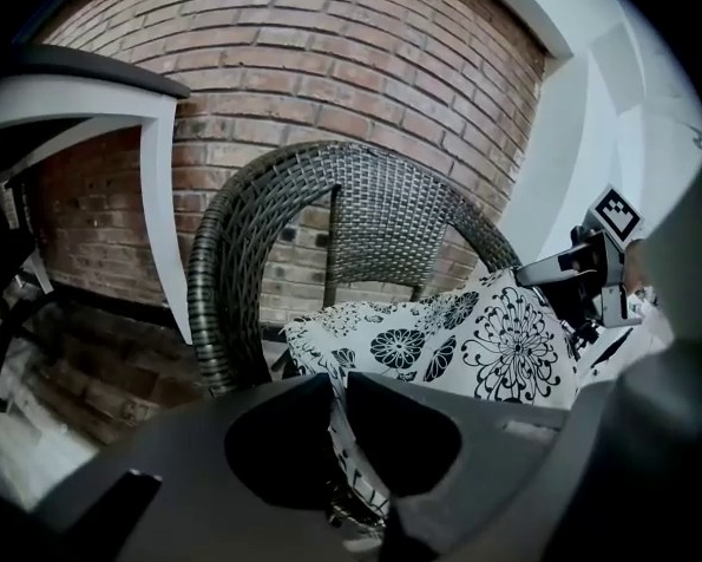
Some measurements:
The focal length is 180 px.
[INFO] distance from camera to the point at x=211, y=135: 26.2 centimetres
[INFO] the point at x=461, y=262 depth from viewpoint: 62.2 centimetres
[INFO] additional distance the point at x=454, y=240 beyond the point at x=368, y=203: 24.7 centimetres
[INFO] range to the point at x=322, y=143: 22.2 centimetres
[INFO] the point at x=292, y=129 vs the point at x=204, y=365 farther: the point at x=292, y=129
